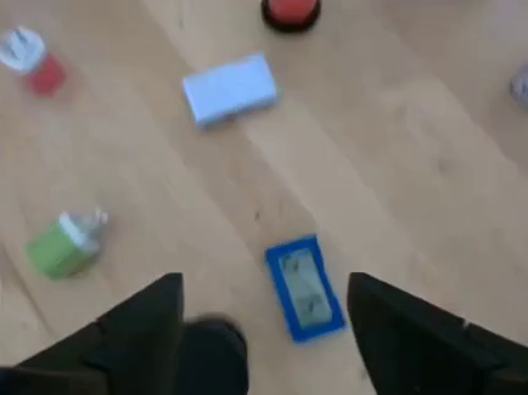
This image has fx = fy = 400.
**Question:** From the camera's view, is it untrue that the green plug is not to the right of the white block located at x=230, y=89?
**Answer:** no

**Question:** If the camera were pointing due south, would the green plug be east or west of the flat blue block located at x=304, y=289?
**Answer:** east

